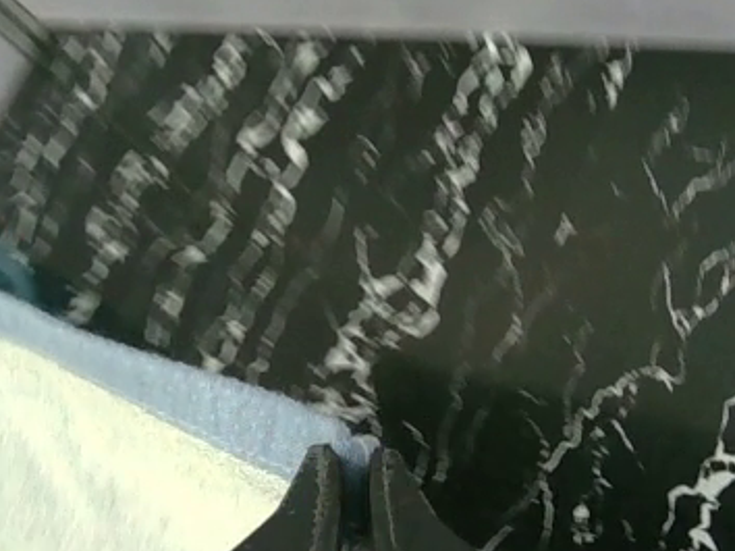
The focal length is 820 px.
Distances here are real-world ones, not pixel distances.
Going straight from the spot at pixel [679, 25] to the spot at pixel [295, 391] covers 31.4 centimetres.
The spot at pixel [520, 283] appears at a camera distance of 47.1 centimetres.
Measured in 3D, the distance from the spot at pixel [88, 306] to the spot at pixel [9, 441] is 42.4 centimetres.
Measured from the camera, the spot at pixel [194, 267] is 59.4 centimetres away.
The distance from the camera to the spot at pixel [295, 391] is 50.5 centimetres.
